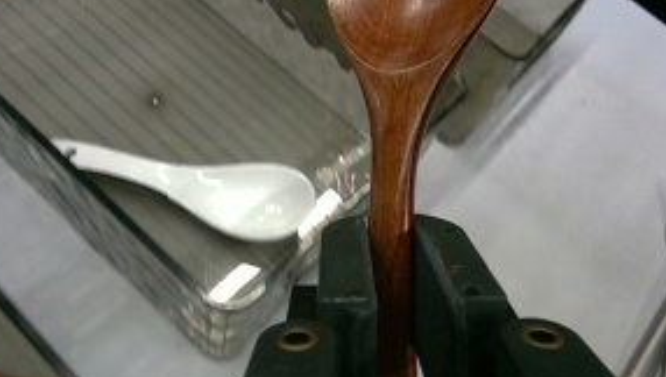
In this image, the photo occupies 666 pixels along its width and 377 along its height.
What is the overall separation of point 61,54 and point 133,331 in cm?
16.0

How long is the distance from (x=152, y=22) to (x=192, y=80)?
4.9 cm

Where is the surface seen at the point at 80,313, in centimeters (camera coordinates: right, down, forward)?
(-10.8, 5.4, 21.6)

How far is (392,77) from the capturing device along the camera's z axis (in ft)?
0.285

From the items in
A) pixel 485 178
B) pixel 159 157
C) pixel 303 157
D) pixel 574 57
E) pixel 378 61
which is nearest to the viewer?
pixel 378 61

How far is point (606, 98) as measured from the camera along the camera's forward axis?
374 mm

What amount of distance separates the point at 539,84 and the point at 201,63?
23.2 cm

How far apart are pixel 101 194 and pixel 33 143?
3.7 centimetres

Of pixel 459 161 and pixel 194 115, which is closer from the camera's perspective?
pixel 194 115

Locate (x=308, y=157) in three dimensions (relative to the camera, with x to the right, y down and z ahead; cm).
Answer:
(-1.3, -1.7, 28.3)

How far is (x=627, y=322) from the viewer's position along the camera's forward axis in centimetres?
27.7

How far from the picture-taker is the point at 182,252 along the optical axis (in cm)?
23.6

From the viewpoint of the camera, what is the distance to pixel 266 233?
231 millimetres

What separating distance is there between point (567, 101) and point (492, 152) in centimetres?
8.8

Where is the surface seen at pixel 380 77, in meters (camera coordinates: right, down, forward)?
(0.008, -0.019, 0.088)

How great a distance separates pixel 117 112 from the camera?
270 mm

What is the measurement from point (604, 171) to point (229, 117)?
0.246 meters

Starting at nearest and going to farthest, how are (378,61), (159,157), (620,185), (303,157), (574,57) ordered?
(378,61) < (159,157) < (303,157) < (620,185) < (574,57)

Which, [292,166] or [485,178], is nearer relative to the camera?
[292,166]

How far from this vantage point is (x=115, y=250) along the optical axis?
0.206 meters

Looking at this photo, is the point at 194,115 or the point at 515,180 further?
the point at 515,180

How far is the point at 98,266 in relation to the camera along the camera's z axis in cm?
22.8

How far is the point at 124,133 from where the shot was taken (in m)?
0.264
